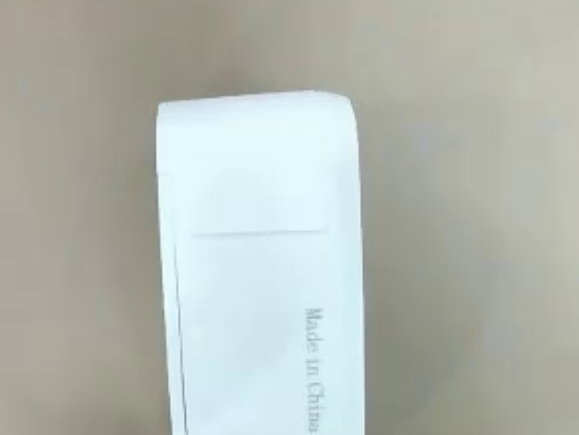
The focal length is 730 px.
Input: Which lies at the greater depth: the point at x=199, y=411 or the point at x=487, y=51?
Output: When the point at x=199, y=411 and the point at x=487, y=51 are compared by camera distance, the farther is the point at x=487, y=51.
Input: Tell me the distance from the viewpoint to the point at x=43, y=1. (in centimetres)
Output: The z-distance from the camera to the point at x=43, y=1 is 22.5 cm.
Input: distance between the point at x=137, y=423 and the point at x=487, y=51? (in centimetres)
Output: The direct distance between the point at x=137, y=423 and the point at x=487, y=51 works out to 17.6 cm.
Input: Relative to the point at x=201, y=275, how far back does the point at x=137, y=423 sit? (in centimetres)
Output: The range offset of the point at x=137, y=423 beyond the point at x=201, y=275 is 7.1 cm.
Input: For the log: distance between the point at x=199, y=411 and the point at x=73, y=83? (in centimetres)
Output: The real-world distance between the point at x=199, y=411 and the point at x=73, y=83 is approximately 12.0 cm.
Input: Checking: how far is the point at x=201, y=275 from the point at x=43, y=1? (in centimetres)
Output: The Euclidean distance from the point at x=201, y=275 to the point at x=43, y=1 measures 12.2 cm.
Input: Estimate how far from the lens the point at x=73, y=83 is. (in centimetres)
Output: The distance from the camera to the point at x=73, y=83 comes out to 22.7 cm.
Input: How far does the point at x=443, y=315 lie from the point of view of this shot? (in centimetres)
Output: The point at x=443, y=315 lies at roughly 24.4 cm from the camera.
